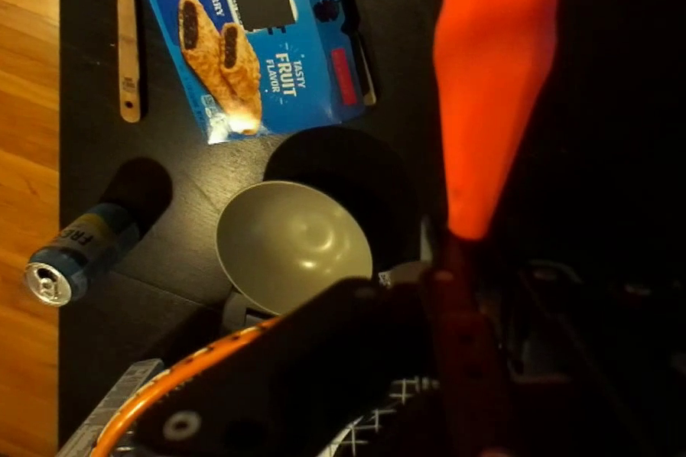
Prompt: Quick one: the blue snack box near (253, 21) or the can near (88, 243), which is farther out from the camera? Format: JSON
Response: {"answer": "can"}

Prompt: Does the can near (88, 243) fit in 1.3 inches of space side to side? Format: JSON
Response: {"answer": false}

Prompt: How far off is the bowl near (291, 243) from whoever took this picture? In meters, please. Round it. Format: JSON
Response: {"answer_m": 0.61}

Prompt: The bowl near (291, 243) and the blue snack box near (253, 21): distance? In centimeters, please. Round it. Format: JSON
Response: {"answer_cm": 24}

